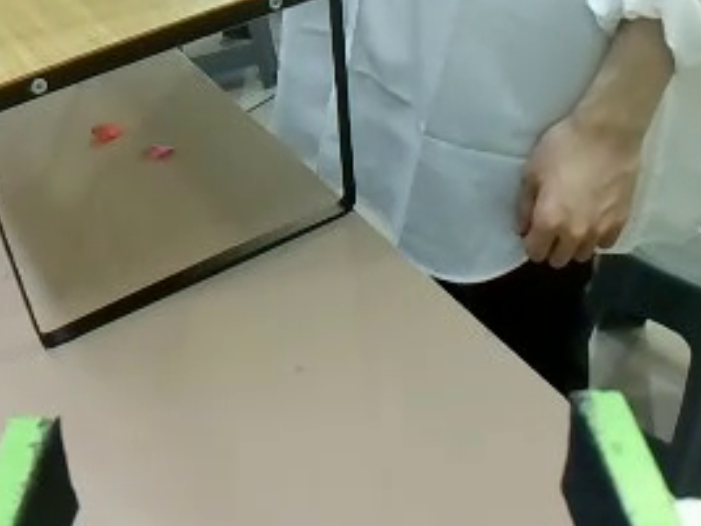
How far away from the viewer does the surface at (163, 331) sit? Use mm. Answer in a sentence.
The surface at (163, 331) is at a depth of 512 millimetres.
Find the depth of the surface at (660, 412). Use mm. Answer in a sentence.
From where the picture was taken, the surface at (660, 412) is about 1349 millimetres away.
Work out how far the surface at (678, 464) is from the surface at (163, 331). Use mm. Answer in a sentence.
The distance from the surface at (678, 464) to the surface at (163, 331) is 911 millimetres.
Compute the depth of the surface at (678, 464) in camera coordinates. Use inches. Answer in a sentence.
From the lens, the surface at (678, 464) is about 47.4 inches away.
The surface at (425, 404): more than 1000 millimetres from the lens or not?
No
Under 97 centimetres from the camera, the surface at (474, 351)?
Yes
